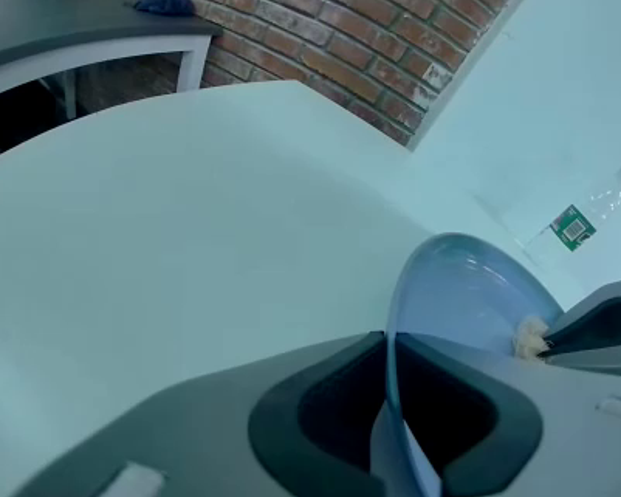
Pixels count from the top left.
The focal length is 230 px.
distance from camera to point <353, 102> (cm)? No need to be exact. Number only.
53
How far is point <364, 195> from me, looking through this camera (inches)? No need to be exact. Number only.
9
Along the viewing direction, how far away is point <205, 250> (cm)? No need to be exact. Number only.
14
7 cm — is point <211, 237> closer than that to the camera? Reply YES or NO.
NO
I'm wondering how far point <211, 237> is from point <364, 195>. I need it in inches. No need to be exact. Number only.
6
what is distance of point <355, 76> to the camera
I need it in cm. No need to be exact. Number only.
49
